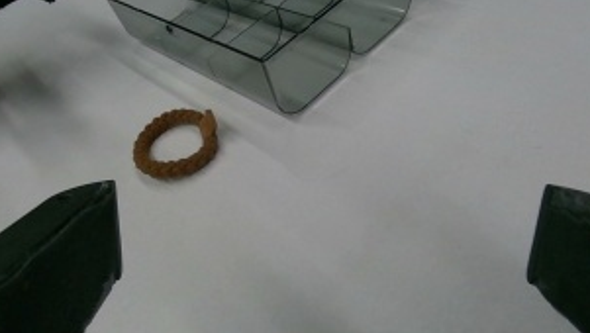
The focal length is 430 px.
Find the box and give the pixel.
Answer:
(273, 6)

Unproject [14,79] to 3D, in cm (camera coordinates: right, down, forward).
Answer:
(-24.6, -7.7, 36.2)

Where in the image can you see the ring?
[177, 142]

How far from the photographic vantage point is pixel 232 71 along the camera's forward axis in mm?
243

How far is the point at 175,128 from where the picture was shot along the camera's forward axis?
0.854 feet

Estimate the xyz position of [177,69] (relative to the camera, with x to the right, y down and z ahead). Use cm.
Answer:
(-8.5, -7.0, 30.4)

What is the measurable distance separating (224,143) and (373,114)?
3.30 inches

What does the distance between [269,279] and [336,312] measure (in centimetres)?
3.2

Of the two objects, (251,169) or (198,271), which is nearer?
(198,271)

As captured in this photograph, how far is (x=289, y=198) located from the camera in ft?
0.67

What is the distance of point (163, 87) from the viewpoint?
293 millimetres

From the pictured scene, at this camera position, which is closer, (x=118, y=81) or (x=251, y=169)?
(x=251, y=169)

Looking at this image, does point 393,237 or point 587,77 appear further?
point 587,77

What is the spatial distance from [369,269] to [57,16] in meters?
0.42

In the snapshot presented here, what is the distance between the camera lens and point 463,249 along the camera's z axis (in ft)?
0.55

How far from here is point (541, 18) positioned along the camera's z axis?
0.25 m

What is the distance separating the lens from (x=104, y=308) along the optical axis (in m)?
0.19

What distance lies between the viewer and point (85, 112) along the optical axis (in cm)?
29.7

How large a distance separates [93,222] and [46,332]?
2.0 cm
